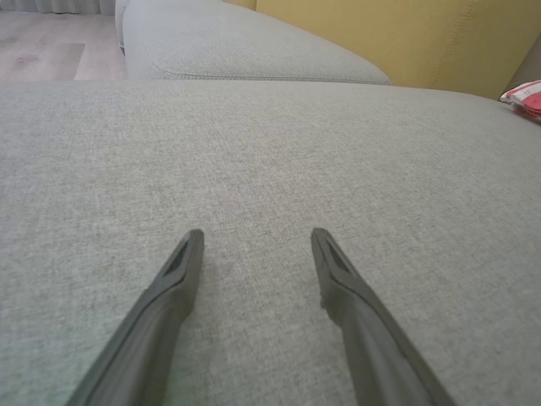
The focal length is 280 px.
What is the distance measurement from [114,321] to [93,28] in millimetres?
2886

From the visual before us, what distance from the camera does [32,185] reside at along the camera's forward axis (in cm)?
11.9

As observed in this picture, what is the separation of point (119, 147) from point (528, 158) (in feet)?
1.063

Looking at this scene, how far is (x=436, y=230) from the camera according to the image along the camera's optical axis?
0.142 meters

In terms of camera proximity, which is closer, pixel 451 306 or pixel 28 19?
pixel 451 306

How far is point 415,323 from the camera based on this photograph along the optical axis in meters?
0.102

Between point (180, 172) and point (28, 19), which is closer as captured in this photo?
point (180, 172)

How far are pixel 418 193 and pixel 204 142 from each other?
0.429ft

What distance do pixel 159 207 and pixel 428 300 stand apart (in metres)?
0.119

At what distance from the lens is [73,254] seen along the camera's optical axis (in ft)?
0.316

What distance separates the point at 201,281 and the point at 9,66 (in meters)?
1.887

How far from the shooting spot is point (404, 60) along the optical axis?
27.01 inches

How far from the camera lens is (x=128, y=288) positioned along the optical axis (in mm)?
91

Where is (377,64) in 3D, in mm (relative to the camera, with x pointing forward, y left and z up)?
(756, -286, 370)

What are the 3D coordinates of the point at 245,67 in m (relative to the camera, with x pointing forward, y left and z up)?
(0.505, 0.044, 0.245)

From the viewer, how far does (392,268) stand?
0.119 meters

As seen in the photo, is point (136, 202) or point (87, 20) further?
point (87, 20)

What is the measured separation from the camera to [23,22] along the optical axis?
2.047 meters

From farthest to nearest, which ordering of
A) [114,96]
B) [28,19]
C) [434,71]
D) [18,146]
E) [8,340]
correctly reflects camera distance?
[28,19]
[434,71]
[114,96]
[18,146]
[8,340]

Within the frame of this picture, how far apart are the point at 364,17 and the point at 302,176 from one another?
834 mm

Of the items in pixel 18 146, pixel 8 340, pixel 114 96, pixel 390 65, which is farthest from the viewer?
pixel 390 65

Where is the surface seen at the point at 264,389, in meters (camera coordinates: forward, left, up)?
(0.077, 0.002, -0.055)

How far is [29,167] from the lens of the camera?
128 millimetres
